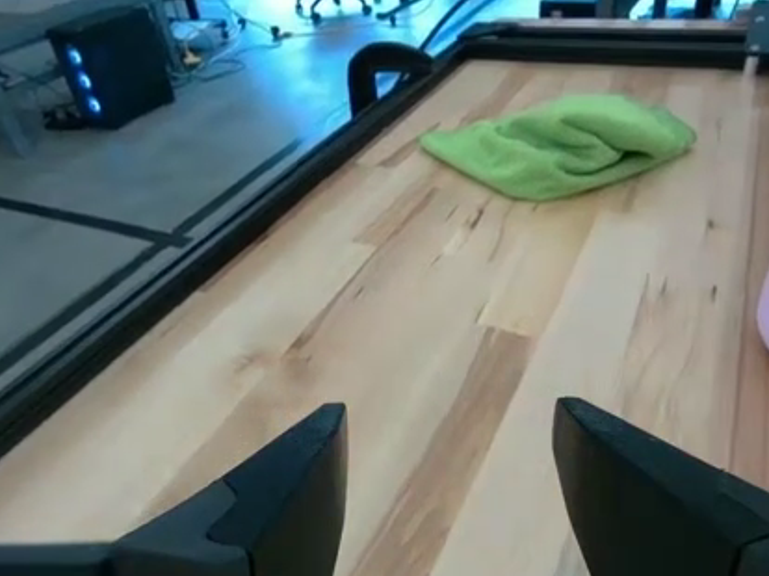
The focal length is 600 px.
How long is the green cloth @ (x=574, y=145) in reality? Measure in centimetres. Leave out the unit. 17.2
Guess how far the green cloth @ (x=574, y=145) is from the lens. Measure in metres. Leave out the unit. 0.438
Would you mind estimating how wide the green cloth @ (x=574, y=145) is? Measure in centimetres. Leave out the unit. 7.1
